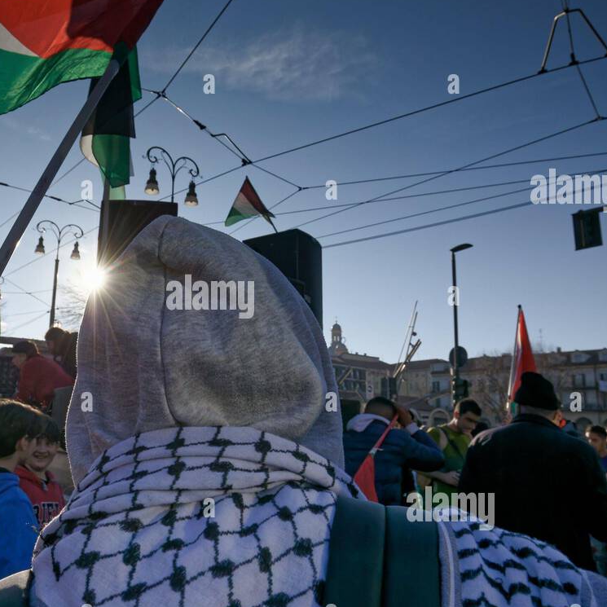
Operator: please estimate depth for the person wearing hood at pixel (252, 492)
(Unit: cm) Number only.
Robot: 75.5
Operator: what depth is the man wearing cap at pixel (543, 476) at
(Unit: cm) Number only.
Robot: 233.6
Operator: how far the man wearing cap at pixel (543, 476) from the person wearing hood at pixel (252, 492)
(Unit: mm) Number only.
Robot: 1938
